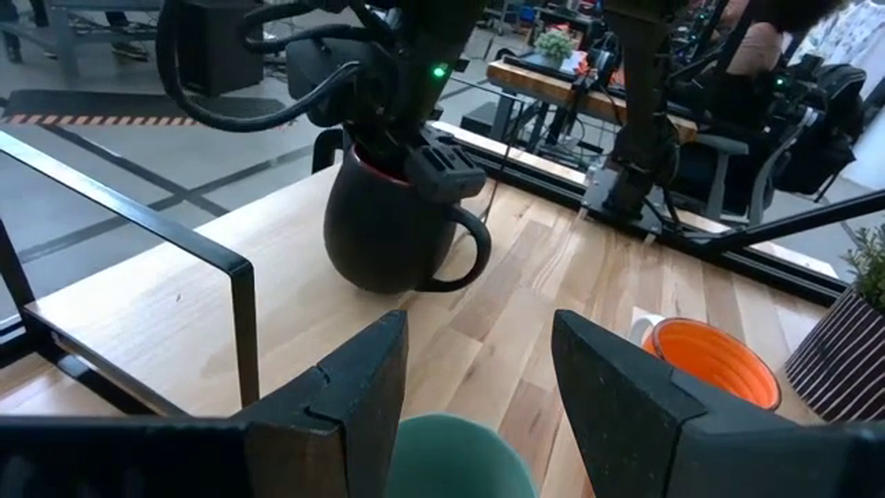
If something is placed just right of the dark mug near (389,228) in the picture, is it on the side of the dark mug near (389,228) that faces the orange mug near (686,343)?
Yes.

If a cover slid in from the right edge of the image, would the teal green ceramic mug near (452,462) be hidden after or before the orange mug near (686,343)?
After.

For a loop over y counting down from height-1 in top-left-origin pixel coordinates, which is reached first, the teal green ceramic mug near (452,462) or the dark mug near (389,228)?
The teal green ceramic mug.

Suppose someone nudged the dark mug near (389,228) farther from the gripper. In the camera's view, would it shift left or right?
Left.

